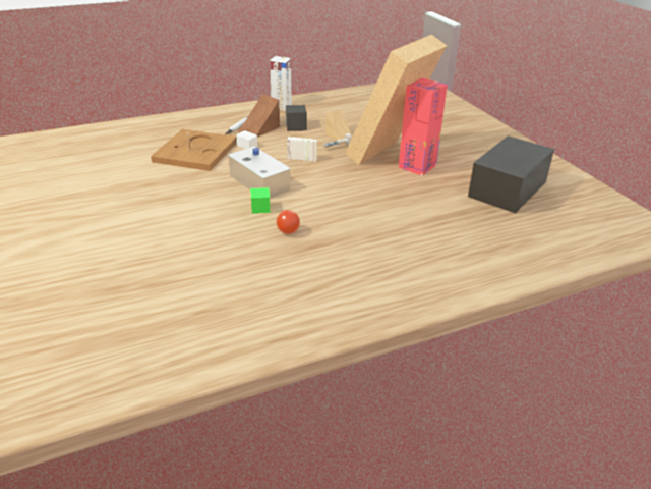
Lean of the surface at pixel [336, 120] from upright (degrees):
40
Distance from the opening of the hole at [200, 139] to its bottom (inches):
0.2
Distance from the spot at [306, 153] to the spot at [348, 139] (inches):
4.3
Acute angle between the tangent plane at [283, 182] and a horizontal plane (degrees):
90
